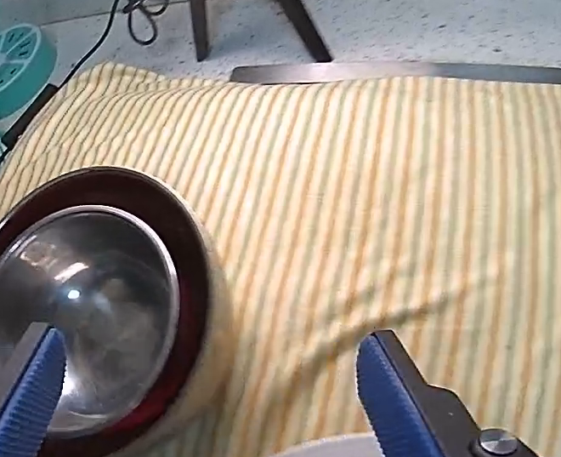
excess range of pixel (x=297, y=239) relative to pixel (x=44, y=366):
185 mm
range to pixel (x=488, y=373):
227 mm
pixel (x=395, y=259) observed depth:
266 mm
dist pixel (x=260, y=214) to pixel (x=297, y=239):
29 mm
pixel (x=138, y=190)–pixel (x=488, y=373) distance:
185 mm
